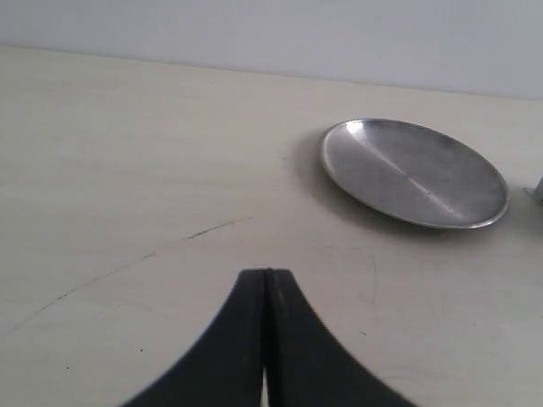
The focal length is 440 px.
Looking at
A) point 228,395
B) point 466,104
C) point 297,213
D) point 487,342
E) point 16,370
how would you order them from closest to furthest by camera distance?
1. point 228,395
2. point 16,370
3. point 487,342
4. point 297,213
5. point 466,104

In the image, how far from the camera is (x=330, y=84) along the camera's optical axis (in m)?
0.679

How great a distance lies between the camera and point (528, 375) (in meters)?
0.318

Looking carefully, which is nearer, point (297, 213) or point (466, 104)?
point (297, 213)

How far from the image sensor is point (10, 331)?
28.9 cm

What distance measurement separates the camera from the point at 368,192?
46.1cm

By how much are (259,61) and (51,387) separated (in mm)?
527

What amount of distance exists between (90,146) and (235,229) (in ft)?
0.627

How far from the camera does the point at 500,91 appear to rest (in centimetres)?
72.0

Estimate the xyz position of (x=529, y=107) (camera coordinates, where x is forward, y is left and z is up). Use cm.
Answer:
(70.7, -40.5, 15.1)

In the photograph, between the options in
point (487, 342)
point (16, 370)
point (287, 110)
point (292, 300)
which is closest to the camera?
point (292, 300)

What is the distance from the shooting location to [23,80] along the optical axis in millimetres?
556

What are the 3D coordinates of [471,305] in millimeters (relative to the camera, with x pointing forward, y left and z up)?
(362, -158, -80)

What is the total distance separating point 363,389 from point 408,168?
18.50 inches

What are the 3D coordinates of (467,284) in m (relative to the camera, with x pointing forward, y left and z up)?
(0.380, -0.163, -0.067)

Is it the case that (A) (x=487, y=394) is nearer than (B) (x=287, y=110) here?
Yes

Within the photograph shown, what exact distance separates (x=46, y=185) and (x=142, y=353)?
0.201 metres

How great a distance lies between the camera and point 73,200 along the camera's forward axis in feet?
1.289

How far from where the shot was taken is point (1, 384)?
262 millimetres

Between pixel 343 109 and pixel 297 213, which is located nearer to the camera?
pixel 297 213

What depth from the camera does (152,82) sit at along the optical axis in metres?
0.602

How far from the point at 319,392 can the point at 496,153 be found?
583 mm
